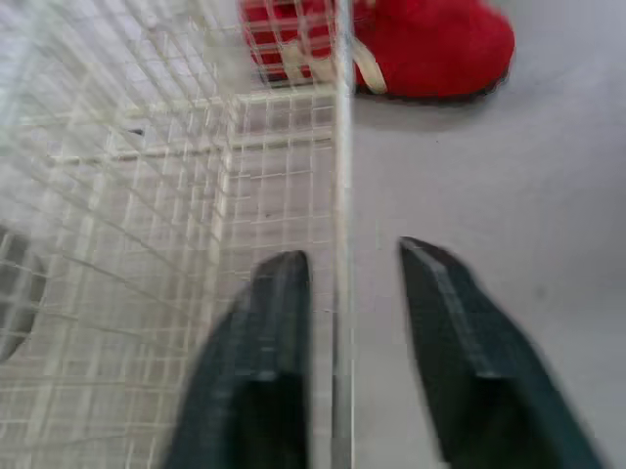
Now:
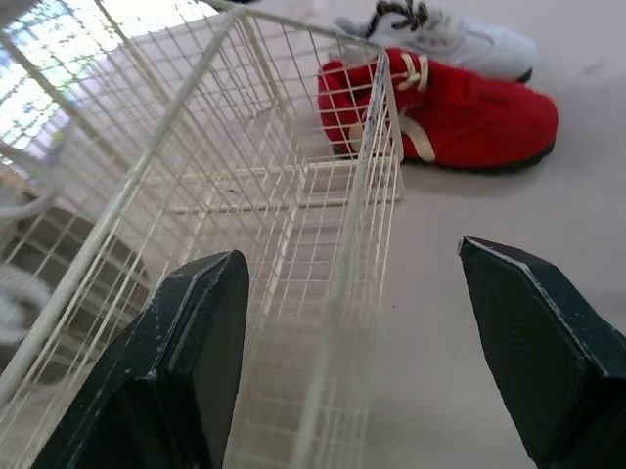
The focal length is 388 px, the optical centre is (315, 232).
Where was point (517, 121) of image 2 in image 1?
[475, 45]
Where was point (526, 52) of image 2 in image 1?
out of view
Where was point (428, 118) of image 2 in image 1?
[378, 40]
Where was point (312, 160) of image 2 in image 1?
[242, 90]
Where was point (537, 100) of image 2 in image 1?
[497, 20]
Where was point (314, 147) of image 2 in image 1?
[244, 72]
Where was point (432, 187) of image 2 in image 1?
[383, 121]
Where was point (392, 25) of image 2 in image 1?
out of view
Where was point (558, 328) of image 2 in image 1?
on the gripper
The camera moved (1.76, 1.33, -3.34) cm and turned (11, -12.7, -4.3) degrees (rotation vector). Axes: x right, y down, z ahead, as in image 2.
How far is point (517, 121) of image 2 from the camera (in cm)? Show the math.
Same point in image 1: (475, 45)
Lens distortion: small
Without the rotation = (475, 45) rotated by (-11, 12.7, 4.3) degrees = (583, 129)
Disparity in x = 583 - 517 = 66 px
Pixels from centre = 583 - 315 = 268 px
Depth = (focal length * move right - pixels from centre * move ahead) / disparity = (388 * 1.76 - 268 * (-3.34)) / 66 = (682.88 - (-895.12)) / 66 = 1578 / 66 = 23.9 cm
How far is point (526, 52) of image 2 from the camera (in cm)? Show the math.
Same point in image 1: out of view, so can't triangulate
Depth by eye ≈ 28.1 cm
